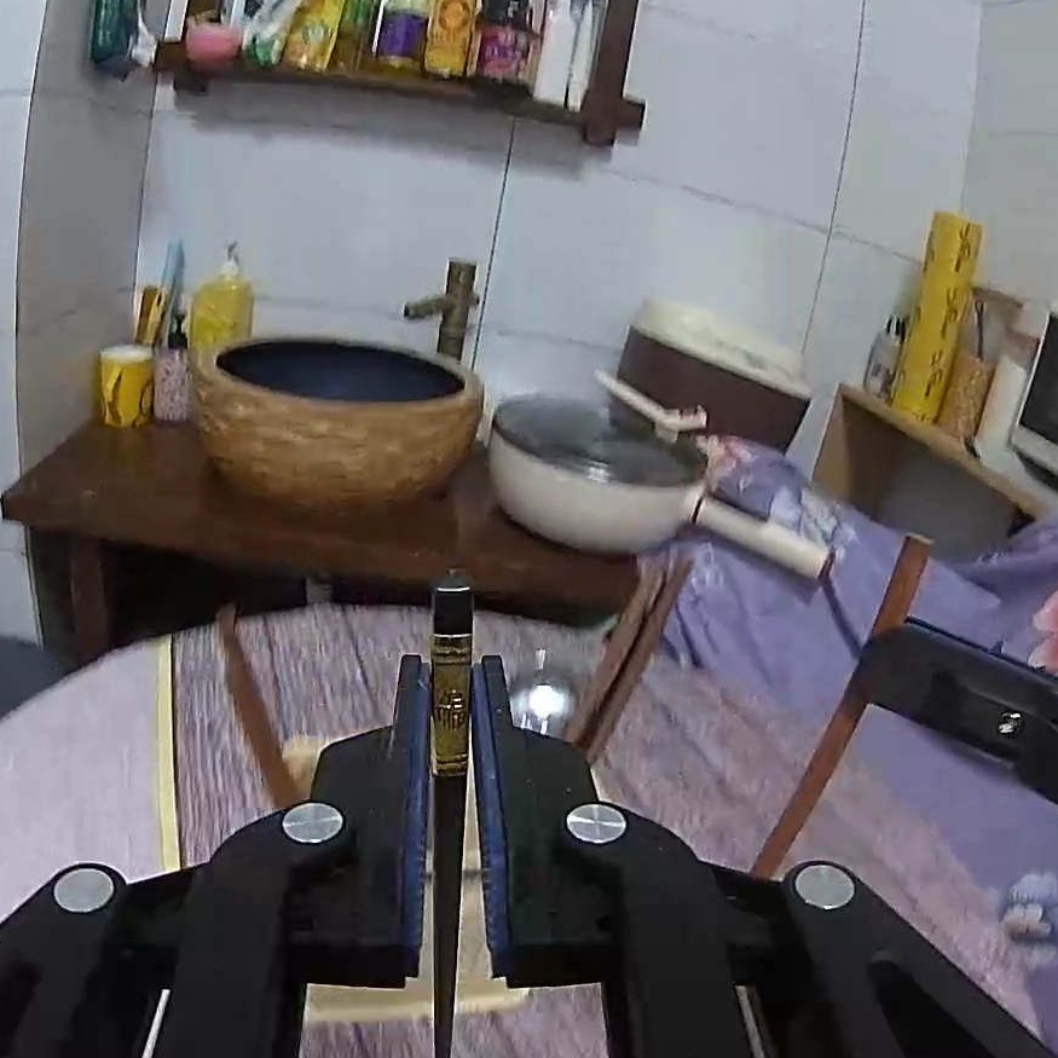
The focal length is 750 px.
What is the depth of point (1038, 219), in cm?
92.6
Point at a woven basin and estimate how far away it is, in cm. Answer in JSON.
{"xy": [308, 422], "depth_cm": 81.5}
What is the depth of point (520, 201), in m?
1.141
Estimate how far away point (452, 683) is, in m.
0.112
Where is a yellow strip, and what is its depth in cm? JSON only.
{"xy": [167, 663], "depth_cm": 56.9}
